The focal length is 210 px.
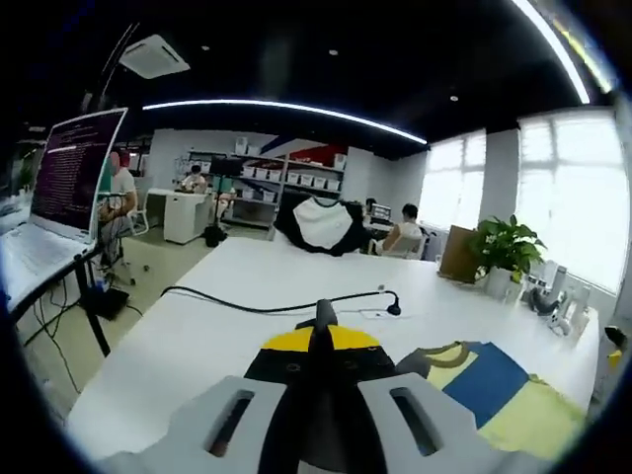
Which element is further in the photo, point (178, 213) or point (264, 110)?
point (264, 110)

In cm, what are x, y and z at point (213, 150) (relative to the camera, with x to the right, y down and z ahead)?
(-281.7, -216.3, 450.8)

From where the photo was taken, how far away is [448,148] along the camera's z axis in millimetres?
3182

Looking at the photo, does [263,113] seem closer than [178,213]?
No

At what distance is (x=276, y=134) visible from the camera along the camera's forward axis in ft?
15.644

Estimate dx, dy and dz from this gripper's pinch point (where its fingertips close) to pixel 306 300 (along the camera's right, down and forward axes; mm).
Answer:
(-37, 107, 352)

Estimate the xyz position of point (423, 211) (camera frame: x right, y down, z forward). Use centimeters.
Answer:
(205.4, -46.6, 390.2)

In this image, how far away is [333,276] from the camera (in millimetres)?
670

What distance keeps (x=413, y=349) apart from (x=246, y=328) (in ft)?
1.032

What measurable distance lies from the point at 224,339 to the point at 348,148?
534.6 centimetres

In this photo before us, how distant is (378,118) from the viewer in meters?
3.374

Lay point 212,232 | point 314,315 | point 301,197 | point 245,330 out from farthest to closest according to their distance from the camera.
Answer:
point 212,232
point 301,197
point 314,315
point 245,330

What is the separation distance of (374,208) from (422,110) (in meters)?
1.874

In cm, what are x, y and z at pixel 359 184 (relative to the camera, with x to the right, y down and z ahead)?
(93.4, -127.7, 511.0)

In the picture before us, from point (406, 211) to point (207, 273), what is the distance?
2326 mm

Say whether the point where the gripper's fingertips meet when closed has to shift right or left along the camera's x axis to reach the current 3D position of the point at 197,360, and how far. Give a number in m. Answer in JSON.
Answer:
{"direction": "left", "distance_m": 0.173}

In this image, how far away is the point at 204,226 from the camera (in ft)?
11.128

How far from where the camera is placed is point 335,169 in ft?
16.161

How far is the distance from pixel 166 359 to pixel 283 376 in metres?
0.267

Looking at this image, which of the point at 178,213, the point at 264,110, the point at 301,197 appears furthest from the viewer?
the point at 264,110

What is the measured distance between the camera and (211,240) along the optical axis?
2982 millimetres

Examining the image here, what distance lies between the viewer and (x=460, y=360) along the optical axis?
27.5 cm

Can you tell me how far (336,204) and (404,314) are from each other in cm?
76.7

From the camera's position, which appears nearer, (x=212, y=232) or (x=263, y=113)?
(x=212, y=232)

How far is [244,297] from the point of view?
42.5 cm

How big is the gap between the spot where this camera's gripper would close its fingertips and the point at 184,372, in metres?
0.229

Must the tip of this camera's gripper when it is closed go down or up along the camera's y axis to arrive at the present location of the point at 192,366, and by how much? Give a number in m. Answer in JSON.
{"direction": "down", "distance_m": 0.129}
